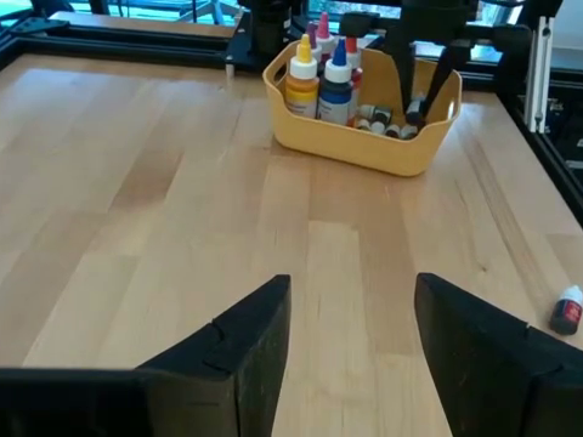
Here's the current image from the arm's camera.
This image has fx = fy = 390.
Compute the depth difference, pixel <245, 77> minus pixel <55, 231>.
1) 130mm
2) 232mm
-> 2
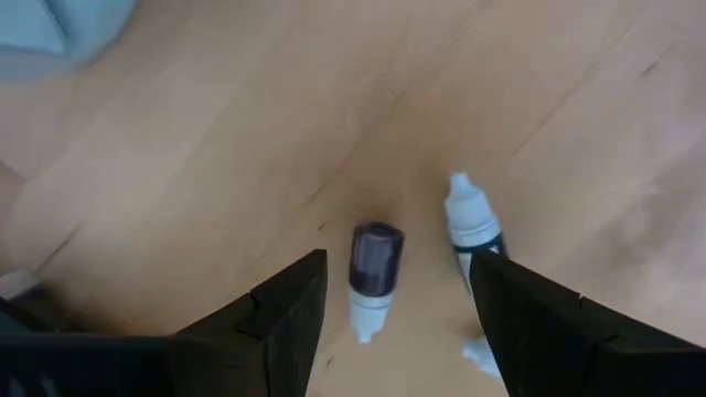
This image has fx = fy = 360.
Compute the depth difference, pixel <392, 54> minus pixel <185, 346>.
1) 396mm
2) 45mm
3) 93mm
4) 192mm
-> 3
